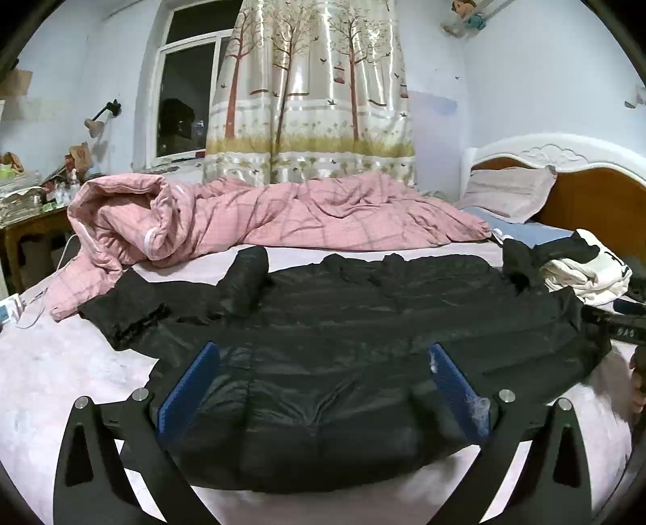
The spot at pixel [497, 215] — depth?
Around 82.4 cm

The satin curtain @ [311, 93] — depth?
Around 108.6 cm

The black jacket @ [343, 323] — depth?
Around 29.4 cm

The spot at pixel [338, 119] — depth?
Around 113.3 cm

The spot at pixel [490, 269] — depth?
Around 40.6 cm

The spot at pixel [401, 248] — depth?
Around 64.6 cm

